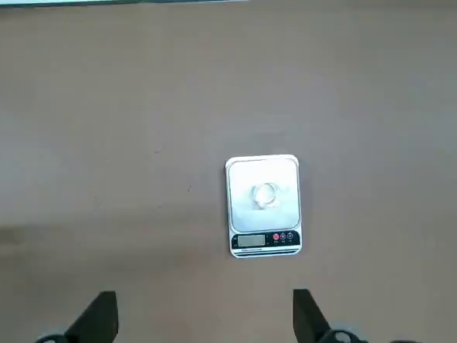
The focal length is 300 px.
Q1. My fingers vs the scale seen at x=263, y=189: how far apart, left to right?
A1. right: 3.3 inches

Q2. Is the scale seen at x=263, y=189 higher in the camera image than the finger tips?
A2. yes

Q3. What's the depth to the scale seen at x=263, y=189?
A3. 23.2 inches

